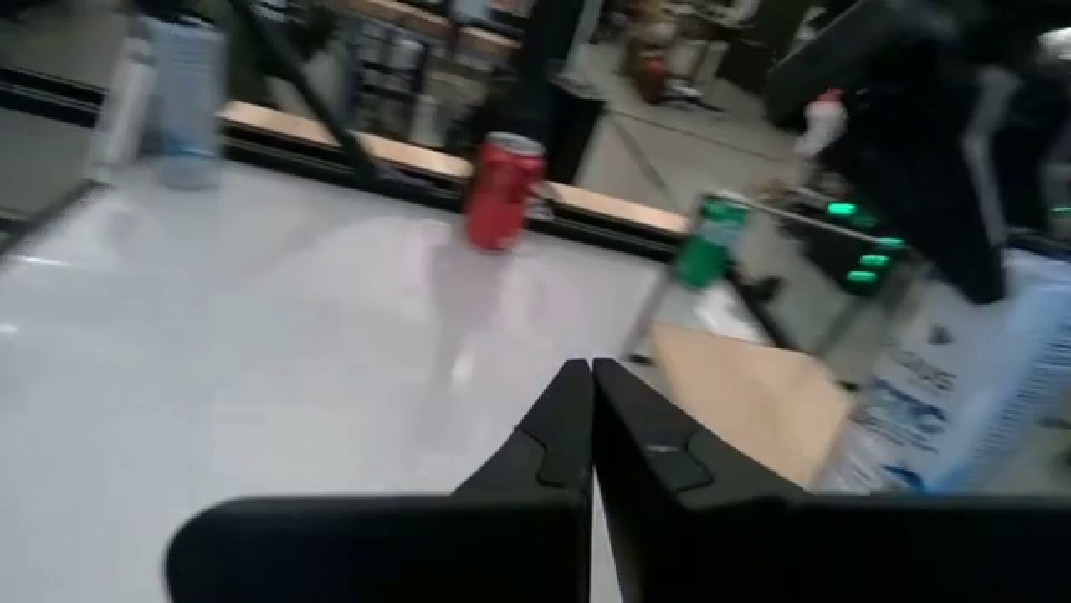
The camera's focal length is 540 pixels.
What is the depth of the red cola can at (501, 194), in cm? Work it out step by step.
Physical span ≈ 12.9 cm
Endpoints: (485, 249), (519, 136)
Apparent span = √((519 - 485)² + (249 - 136)²) = 118 px
Distance = focal length · physical span / apparent span = 540 · 12.9 / 118 = 59.0 cm
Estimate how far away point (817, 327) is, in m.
2.717
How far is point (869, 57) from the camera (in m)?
0.177
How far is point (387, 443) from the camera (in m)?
0.372
